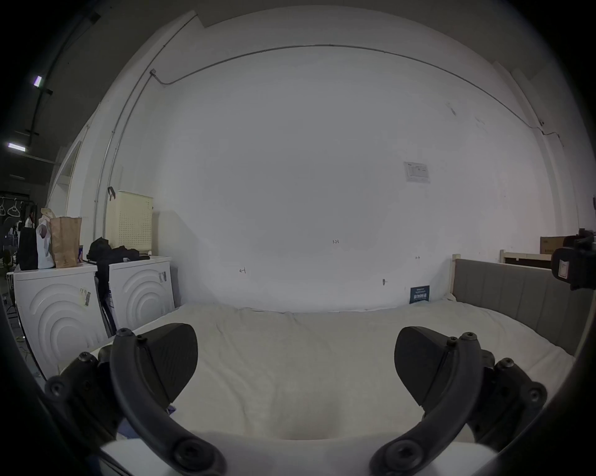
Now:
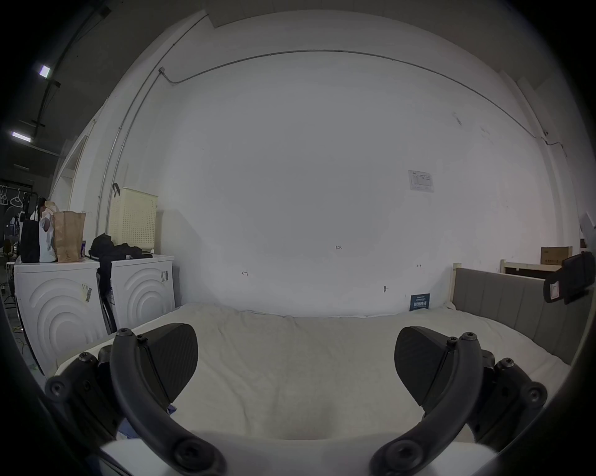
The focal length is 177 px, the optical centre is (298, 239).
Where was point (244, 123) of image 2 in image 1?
[237, 121]
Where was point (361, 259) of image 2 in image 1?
[359, 253]
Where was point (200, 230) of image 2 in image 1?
[197, 229]
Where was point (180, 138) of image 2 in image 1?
[174, 138]
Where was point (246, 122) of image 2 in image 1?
[239, 119]
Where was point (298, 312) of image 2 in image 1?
[297, 308]
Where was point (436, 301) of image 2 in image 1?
[436, 293]
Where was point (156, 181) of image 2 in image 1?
[151, 182]
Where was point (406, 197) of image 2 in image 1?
[402, 189]
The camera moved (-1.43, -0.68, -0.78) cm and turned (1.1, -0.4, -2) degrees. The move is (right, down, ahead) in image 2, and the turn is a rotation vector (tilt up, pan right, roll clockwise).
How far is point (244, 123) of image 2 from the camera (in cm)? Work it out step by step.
Same point in image 1: (237, 121)
Lens distortion: too large to triangulate
Depth by eye ≈ 125.5 cm
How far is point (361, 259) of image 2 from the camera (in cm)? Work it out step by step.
Same point in image 1: (359, 253)
Lens distortion: small
Corrected for the turn = (359, 253) rotated by (-1.1, 0.4, 2) degrees = (360, 259)
Shift in x = 360 - 361 = -1 px, too small to triangulate
Depth by eye ≈ 113.0 cm
